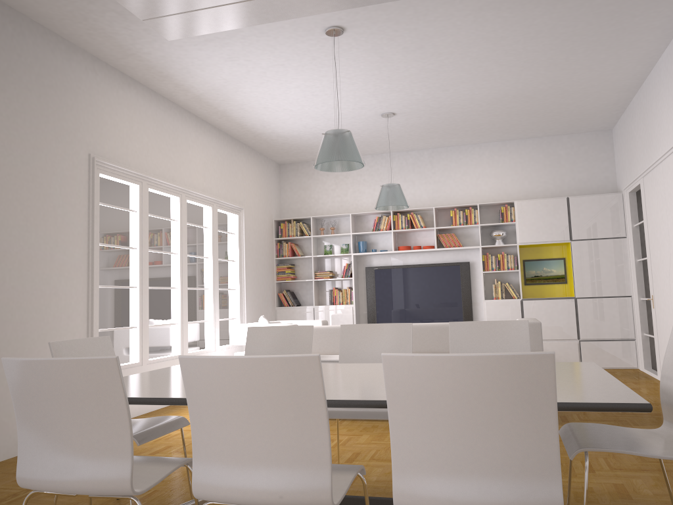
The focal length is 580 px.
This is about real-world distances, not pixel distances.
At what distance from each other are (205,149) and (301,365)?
6.29 metres

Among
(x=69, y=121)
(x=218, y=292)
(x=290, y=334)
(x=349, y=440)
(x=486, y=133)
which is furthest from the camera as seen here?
(x=486, y=133)

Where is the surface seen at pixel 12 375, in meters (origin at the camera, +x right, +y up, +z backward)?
(-1.14, -0.47, -2.04)

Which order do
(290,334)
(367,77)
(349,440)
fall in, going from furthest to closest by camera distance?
1. (367,77)
2. (349,440)
3. (290,334)

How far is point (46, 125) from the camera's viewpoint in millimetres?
4925

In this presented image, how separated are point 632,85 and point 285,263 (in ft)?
19.0

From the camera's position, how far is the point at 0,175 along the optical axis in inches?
175

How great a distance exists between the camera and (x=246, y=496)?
1803 mm

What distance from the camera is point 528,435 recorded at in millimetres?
1607

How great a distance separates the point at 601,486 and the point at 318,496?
221 centimetres

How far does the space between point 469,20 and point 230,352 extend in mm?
5178

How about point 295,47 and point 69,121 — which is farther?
point 295,47

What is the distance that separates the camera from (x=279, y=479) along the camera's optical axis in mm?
1786

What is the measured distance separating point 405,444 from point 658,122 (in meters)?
5.98

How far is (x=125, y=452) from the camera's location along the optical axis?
197 centimetres

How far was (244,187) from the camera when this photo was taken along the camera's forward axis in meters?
8.72

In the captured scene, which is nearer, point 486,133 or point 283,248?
point 486,133

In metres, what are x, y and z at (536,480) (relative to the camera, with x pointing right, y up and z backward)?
(0.55, -0.66, -1.60)

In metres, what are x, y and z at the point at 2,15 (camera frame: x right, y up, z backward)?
(-2.61, 1.75, -4.55)

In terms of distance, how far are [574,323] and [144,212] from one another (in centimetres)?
604

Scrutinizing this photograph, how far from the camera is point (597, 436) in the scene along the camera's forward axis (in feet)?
7.90

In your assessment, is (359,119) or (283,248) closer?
(359,119)

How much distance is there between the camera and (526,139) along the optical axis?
9.12 meters
